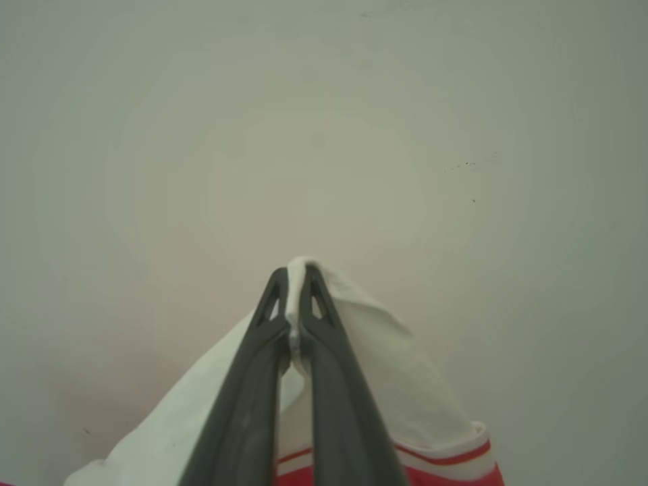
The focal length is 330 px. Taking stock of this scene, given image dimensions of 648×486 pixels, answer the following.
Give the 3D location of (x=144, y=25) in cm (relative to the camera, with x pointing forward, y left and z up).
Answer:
(28.9, 16.6, 20.3)

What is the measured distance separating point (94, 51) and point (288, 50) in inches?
7.45

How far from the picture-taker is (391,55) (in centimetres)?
28.1

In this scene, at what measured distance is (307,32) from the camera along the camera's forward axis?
0.282 m

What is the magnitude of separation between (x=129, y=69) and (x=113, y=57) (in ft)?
0.066

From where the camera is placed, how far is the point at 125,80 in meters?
0.298

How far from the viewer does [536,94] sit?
0.931 ft

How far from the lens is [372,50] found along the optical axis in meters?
0.280

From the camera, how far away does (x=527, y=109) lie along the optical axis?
28.4 cm

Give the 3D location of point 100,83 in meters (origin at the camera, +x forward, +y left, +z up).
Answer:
(0.300, 0.216, 0.155)

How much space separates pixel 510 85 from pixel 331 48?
0.156 meters

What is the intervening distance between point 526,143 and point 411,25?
0.141 metres

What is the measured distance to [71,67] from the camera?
0.977 feet

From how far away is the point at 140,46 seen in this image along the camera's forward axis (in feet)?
0.957
